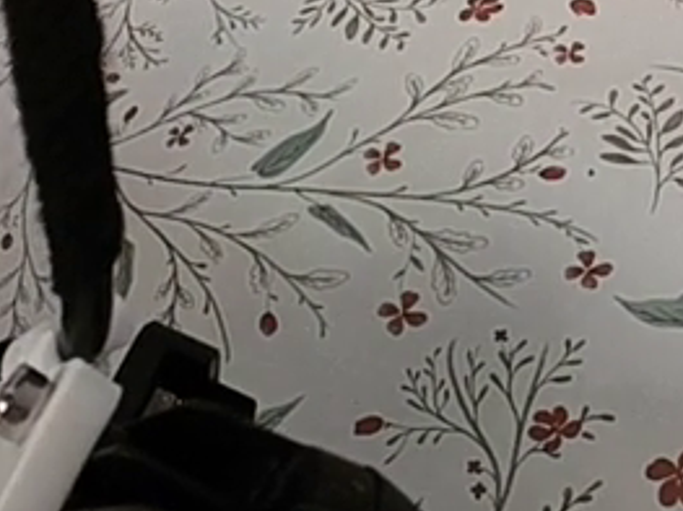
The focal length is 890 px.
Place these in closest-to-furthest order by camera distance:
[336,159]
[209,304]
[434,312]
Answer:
1. [434,312]
2. [209,304]
3. [336,159]

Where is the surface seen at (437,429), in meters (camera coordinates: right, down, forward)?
(0.025, 0.046, 0.230)

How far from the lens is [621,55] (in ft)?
0.951

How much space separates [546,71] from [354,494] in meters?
0.257

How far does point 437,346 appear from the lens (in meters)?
0.245

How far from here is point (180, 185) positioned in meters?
0.319

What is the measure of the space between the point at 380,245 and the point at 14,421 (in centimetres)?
20.4

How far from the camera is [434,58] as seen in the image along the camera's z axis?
1.041 ft

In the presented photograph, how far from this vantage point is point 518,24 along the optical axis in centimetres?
31.4

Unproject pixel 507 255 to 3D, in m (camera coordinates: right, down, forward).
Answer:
(0.049, 0.000, 0.256)

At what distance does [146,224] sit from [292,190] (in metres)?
0.056

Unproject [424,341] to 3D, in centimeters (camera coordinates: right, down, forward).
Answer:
(2.3, 2.4, 24.8)

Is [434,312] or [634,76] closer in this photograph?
[434,312]

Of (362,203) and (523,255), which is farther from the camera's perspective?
(362,203)

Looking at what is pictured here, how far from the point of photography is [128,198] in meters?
0.324

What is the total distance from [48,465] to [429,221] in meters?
0.212

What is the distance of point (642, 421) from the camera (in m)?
0.212

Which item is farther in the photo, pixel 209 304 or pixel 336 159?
pixel 336 159

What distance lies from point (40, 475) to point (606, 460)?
0.171 m

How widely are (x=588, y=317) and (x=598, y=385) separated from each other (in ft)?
0.069

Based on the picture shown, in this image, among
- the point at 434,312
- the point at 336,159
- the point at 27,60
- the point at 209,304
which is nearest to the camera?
the point at 27,60

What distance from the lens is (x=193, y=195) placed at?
31.3 cm

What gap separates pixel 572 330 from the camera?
23.4 centimetres
